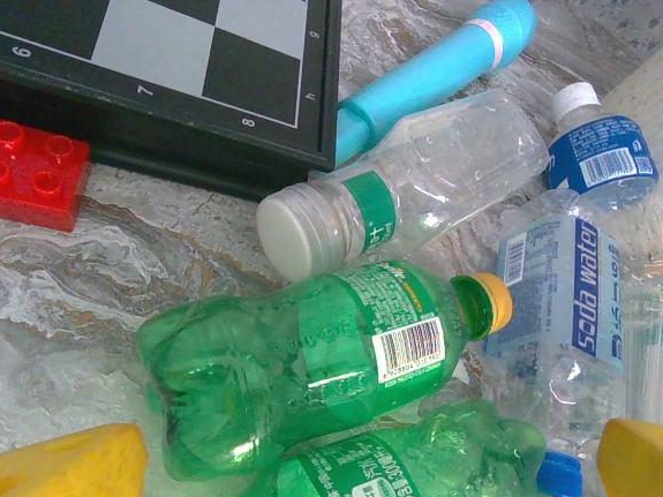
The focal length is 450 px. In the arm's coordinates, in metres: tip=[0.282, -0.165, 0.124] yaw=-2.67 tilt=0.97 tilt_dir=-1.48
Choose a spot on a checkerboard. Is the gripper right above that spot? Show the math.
Checkerboard: pixel (162, 58)
Spot straight below the gripper: (275, 458)
Gap right in the picture: about -0.060 m
Gap up in the picture: about 0.147 m
Picture right, in the arm's axes = (cos(yaw), sin(yaw)) = (cos(-2.67), sin(-2.67)) = (-0.891, -0.454)
Picture up, in the arm's axes = (-sin(yaw), cos(yaw)) = (0.454, -0.891)
Move = gap right * picture right + gap up * picture up = -0.060 * (-0.891, -0.454) + 0.147 * (0.454, -0.891) = (0.120, -0.104) m
Goal = tip + move = (0.282, -0.165) + (0.120, -0.104) = (0.402, -0.269) m
Distance to move = sqrt(0.120^2 + (-0.104)^2) = 0.159 m
Lined up (within 0.02 m)? 0.159 >= 0.02, so no
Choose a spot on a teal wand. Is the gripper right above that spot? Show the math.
Teal wand: pixel (432, 75)
Spot straight below the gripper: (275, 458)
Gap right in the picture: about 0.080 m
Gap up in the picture: about 0.214 m
Picture right, in the arm's axes = (cos(yaw), sin(yaw)) = (cos(-2.67), sin(-2.67)) = (-0.891, -0.454)
Picture up, in the arm's axes = (-sin(yaw), cos(yaw)) = (0.454, -0.891)
Move = gap right * picture right + gap up * picture up = 0.080 * (-0.891, -0.454) + 0.214 * (0.454, -0.891) = (0.026, -0.227) m
Goal = tip + move = (0.282, -0.165) + (0.026, -0.227) = (0.308, -0.392) m
Distance to move = sqrt(0.026^2 + (-0.227)^2) = 0.228 m
Lined up (within 0.02 m)? 0.228 >= 0.02, so no
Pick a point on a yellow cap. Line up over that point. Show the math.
Yellow cap: pixel (495, 302)
Spot straight below the gripper: (275, 458)
Gap right in the picture: about 0.098 m
Gap up in the picture: about 0.070 m
Picture right, in the arm's axes = (cos(yaw), sin(yaw)) = (cos(-2.67), sin(-2.67)) = (-0.891, -0.454)
Picture up, in the arm's axes = (-sin(yaw), cos(yaw)) = (0.454, -0.891)
Move = gap right * picture right + gap up * picture up = 0.098 * (-0.891, -0.454) + 0.070 * (0.454, -0.891) = (-0.056, -0.107) m
Goal = tip + move = (0.282, -0.165) + (-0.056, -0.107) = (0.226, -0.272) m
Distance to move = sqrt((-0.056)^2 + (-0.107)^2) = 0.121 m
Lined up before moving (within 0.02 m)? 0.121 >= 0.02, so no
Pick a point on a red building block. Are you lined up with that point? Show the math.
Red building block: pixel (29, 173)
Spot straight below the gripper: (275, 458)
Gap right in the picture: about -0.093 m
Gap up in the picture: about 0.095 m
Picture right, in the arm's axes = (cos(yaw), sin(yaw)) = (cos(-2.67), sin(-2.67)) = (-0.891, -0.454)
Picture up, in the arm's axes = (-sin(yaw), cos(yaw)) = (0.454, -0.891)
Move = gap right * picture right + gap up * picture up = -0.093 * (-0.891, -0.454) + 0.095 * (0.454, -0.891) = (0.126, -0.042) m
Goal = tip + move = (0.282, -0.165) + (0.126, -0.042) = (0.408, -0.207) m
Distance to move = sqrt(0.126^2 + (-0.042)^2) = 0.133 m
Lined up (within 0.02 m)? 0.133 >= 0.02, so no
